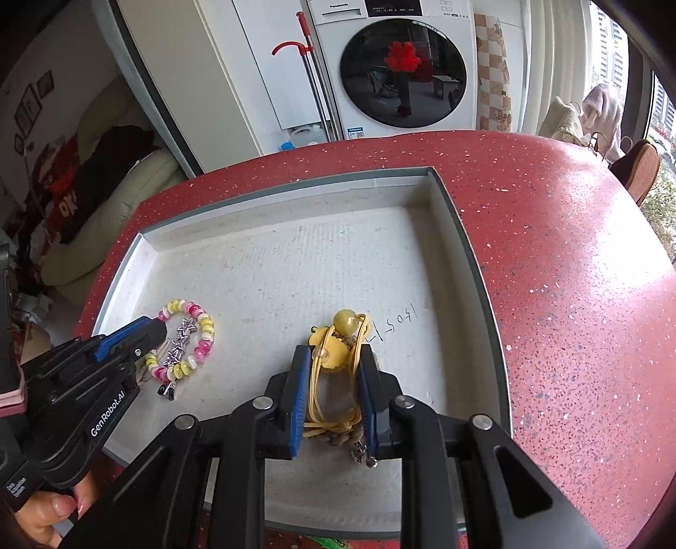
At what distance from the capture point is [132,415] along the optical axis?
14.3cm

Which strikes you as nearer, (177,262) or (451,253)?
(451,253)

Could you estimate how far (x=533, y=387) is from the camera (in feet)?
0.344

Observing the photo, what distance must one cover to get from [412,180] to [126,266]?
0.274 meters

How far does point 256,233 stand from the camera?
21.4 cm

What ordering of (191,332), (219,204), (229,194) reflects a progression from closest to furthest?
(191,332) → (219,204) → (229,194)

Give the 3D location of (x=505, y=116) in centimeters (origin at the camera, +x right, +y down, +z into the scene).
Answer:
(77.6, -76.3, 76.5)

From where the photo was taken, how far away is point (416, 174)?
6.65 inches

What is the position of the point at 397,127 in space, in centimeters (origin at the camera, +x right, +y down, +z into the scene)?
(27.9, -67.9, 91.8)

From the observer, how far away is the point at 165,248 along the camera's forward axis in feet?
0.785

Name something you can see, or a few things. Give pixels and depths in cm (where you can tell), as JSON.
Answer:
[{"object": "tray", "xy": [465, 262], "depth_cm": 12.5}, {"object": "red worktop", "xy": [571, 254]}, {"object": "cord", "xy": [321, 389]}]

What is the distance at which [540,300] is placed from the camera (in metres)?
0.129

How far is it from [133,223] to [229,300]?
313 millimetres

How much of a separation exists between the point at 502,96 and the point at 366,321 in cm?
124.0

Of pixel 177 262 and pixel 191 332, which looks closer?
pixel 191 332

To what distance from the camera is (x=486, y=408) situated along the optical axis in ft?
0.307

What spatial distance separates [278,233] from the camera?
207mm

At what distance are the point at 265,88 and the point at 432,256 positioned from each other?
43.10 inches
